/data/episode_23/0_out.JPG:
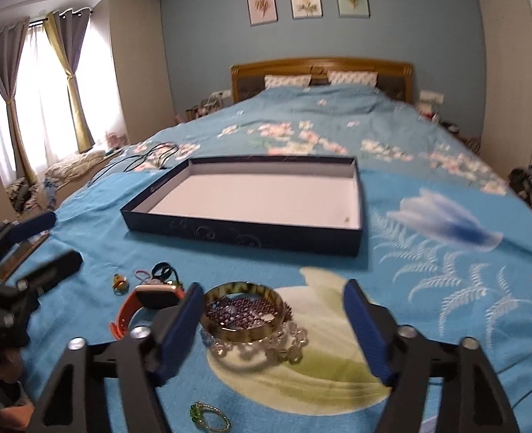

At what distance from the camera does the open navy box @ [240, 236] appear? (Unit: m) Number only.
0.23

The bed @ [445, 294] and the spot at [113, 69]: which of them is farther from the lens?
spot at [113, 69]

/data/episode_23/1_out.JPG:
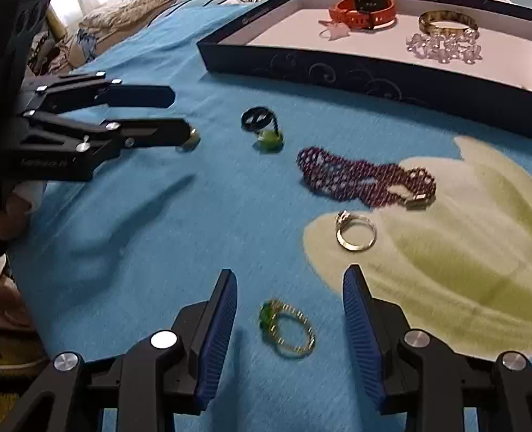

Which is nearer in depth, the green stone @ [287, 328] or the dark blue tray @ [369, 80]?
green stone

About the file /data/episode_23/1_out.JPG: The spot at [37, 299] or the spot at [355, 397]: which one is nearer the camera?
spot at [355, 397]

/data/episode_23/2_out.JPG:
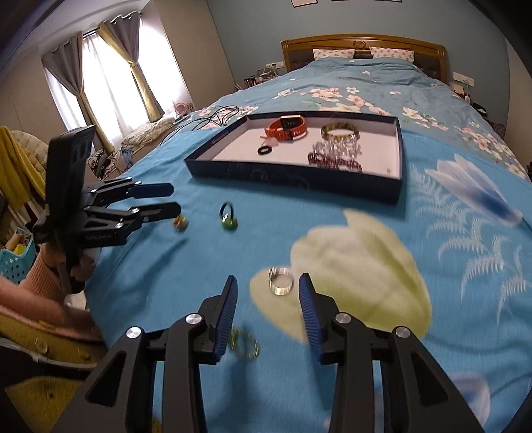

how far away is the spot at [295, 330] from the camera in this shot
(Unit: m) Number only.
0.12

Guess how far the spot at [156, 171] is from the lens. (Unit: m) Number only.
0.37

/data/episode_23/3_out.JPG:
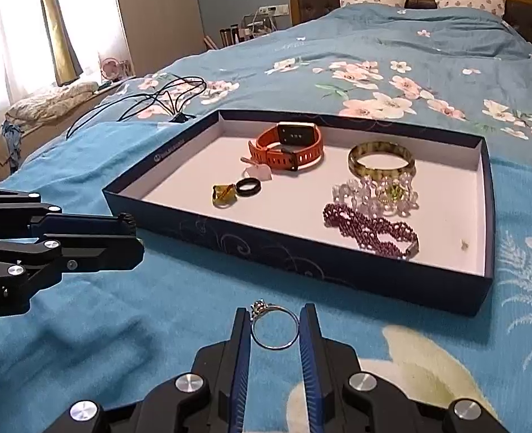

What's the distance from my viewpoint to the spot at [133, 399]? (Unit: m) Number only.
0.15

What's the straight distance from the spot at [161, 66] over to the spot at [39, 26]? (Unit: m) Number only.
1.08

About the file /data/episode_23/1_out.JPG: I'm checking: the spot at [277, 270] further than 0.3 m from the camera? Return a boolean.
False

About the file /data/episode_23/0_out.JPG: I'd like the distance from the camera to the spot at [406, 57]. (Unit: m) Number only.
1.55

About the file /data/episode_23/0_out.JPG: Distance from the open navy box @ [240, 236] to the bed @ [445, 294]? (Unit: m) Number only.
0.20

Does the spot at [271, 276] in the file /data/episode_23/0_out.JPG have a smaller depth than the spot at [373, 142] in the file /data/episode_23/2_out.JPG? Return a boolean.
True

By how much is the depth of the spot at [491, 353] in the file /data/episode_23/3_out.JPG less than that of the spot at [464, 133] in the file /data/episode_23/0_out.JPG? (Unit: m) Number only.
1.52

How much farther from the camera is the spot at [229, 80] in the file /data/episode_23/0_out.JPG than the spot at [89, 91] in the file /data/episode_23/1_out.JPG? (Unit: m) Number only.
2.10

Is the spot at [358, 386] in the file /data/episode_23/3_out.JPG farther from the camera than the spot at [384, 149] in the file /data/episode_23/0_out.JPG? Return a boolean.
False

